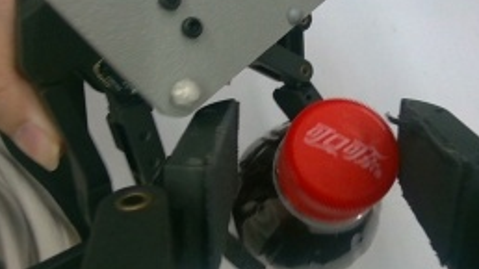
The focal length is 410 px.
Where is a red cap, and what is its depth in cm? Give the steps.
Pixel: (338, 158)
Edge pixels: (277, 161), (398, 161)
Size in pixels = 398 - 277 = 121 px
Actual size ≈ 2.9 cm
Distance = focal length * actual size / size in pixels = 410 * 2.9 / 121 = 9.8 cm
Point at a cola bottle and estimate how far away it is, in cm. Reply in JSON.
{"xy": [316, 167], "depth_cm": 9.1}
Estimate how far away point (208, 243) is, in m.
0.091
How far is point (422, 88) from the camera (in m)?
0.343
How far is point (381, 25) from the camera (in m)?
0.361
